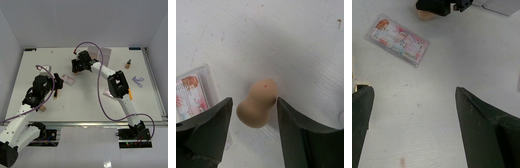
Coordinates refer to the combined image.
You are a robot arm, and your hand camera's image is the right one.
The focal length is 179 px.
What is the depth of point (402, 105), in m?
0.34
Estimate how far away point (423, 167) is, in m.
0.32
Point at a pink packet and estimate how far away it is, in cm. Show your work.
Position in the image: (398, 45)
Edges: (390, 53), (405, 27)
Apparent size = √((405 − 390)² + (53 − 27)²) = 30 px
Physical size ≈ 6.1 cm
Distance = focal length × physical size / apparent size = 179 × 6.1 / 30 = 36.4 cm
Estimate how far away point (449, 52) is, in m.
0.39
